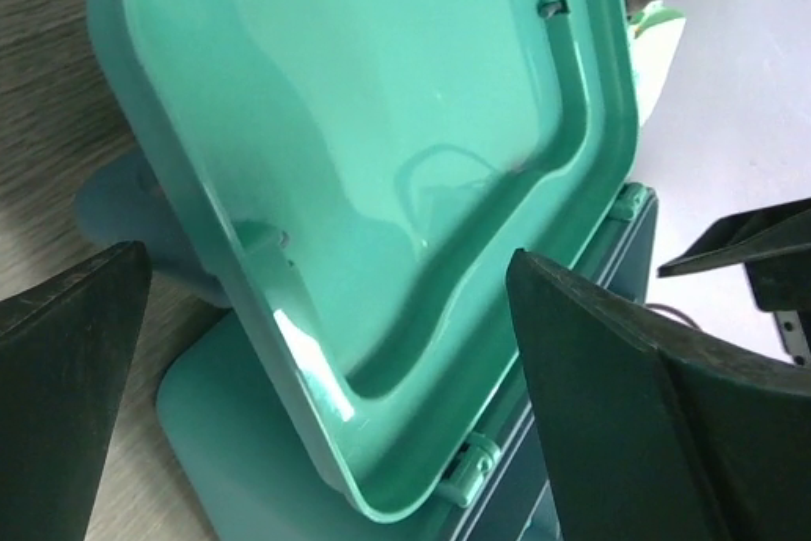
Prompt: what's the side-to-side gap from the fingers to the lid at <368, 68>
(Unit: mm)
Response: Right: 12 millimetres.

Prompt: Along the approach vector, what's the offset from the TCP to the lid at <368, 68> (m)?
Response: About 0.060 metres.

